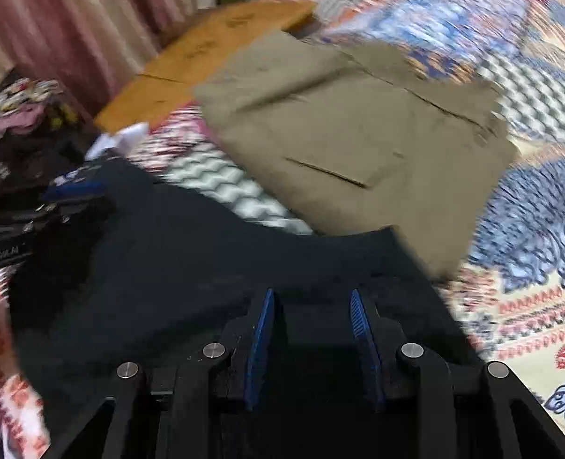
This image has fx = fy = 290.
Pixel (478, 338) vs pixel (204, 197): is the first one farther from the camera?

No.

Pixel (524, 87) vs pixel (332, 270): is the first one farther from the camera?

Yes.

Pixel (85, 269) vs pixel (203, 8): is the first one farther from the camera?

No.

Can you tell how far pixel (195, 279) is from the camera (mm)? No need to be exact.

~142 millimetres.

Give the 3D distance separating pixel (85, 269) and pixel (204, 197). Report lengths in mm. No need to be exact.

~101 millimetres.

